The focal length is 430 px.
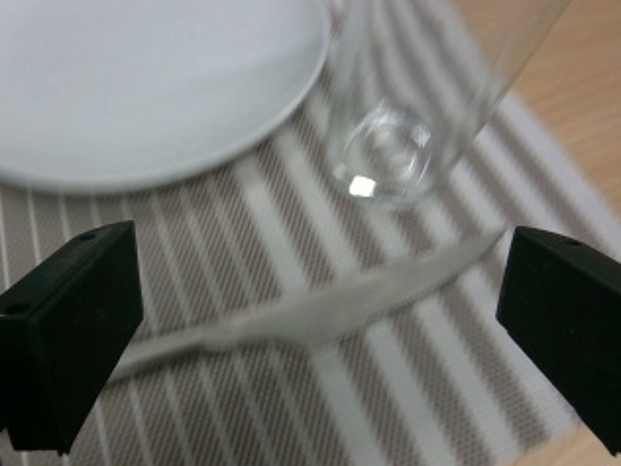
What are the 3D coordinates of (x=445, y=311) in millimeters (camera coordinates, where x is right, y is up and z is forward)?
(52, -31, 170)

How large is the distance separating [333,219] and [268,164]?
0.040m

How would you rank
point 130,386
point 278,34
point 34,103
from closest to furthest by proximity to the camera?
point 130,386
point 34,103
point 278,34

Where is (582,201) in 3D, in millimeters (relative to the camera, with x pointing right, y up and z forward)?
(122, 14, 199)

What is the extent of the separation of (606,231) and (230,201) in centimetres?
16.4

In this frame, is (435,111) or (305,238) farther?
(305,238)

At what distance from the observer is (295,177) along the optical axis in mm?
193

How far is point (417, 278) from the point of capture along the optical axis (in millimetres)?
170

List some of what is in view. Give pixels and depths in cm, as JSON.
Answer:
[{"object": "butter knife", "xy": [307, 309], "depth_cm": 16.0}]

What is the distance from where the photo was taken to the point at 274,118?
18.3 centimetres

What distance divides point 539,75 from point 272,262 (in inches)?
7.02

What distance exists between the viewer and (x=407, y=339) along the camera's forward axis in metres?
0.164

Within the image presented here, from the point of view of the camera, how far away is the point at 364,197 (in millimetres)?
184

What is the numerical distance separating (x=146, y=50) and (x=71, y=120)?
2.22 inches

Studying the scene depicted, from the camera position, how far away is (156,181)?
0.167m

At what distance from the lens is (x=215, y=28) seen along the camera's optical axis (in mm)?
226

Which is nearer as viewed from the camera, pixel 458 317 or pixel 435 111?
pixel 435 111

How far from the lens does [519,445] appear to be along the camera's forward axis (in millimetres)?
151
